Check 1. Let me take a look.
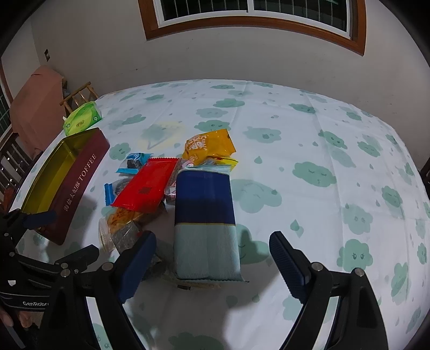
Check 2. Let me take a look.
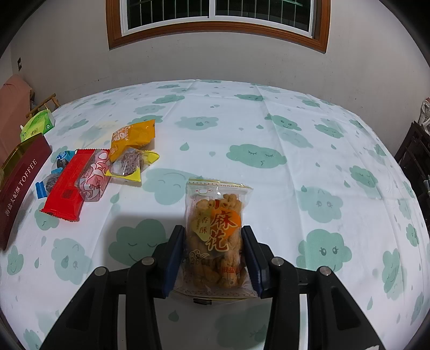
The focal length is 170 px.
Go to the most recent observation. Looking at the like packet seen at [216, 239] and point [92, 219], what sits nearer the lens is the like packet seen at [216, 239].
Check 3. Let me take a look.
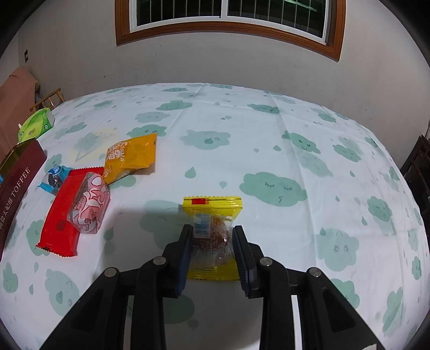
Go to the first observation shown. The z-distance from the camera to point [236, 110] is 32.0 cm.
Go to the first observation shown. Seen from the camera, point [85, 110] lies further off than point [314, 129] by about 8.8 cm.
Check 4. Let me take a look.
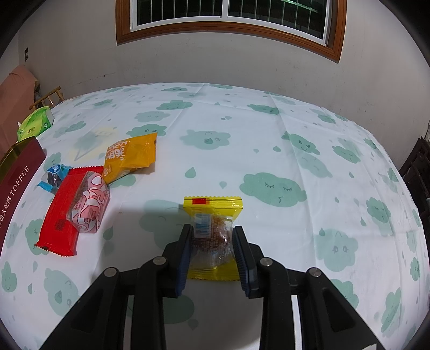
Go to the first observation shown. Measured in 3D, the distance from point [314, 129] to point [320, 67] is 92.5 cm.
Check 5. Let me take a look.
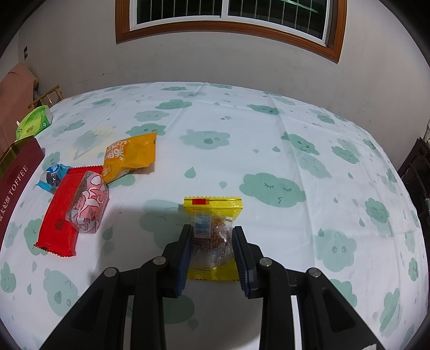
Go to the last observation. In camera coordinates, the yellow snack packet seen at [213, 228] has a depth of 10.3 cm.
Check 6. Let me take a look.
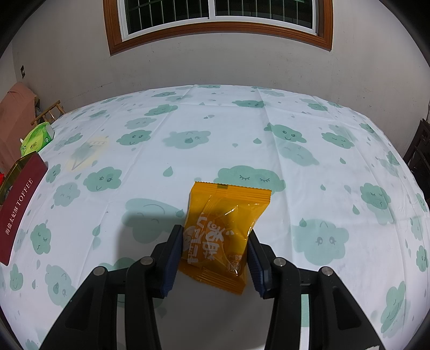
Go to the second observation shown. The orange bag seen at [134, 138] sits 17.8 cm from the camera.
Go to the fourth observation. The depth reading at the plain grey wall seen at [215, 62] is 82.8 cm.
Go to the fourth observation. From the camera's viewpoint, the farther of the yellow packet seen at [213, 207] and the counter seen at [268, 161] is the counter.
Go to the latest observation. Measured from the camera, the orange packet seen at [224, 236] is 10.1 cm away.
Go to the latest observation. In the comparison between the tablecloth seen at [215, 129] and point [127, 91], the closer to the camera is the tablecloth seen at [215, 129].
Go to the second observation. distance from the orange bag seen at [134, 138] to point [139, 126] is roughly 2.9 cm
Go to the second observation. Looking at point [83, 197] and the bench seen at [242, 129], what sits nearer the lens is point [83, 197].
